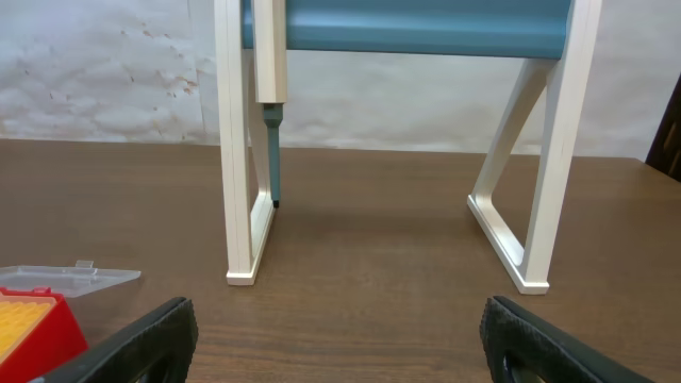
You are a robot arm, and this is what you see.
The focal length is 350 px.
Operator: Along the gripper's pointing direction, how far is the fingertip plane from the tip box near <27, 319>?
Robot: Roughly 8.1 centimeters.
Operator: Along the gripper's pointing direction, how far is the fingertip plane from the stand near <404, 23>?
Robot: Roughly 23.3 centimeters.
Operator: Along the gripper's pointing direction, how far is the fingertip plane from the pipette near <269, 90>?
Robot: Roughly 19.7 centimeters.
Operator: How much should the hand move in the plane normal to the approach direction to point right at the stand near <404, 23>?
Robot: Go 4.7 centimeters right and 6.5 centimeters up.
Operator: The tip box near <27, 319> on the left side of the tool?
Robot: Yes.
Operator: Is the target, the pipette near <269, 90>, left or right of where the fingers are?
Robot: left
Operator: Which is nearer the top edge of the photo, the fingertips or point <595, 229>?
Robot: Point <595, 229> is closer to the top edge than the fingertips.
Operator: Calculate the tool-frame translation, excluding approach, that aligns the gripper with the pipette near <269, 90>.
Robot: Go 5.6 centimeters left and 2.1 centimeters up.
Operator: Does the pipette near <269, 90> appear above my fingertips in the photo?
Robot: Yes.
